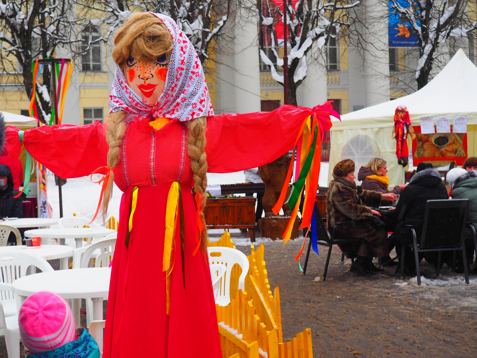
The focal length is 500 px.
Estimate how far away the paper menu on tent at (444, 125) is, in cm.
1036.7
